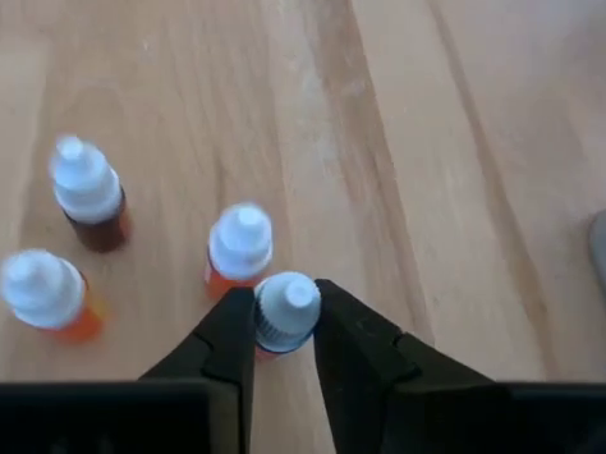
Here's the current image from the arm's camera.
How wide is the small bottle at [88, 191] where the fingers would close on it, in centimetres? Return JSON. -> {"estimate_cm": 1.7}
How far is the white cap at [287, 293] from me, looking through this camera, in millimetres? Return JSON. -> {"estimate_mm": 91}
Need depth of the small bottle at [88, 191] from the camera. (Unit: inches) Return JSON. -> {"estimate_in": 4.3}
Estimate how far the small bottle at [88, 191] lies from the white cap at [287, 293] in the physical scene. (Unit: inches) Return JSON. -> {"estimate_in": 2.3}
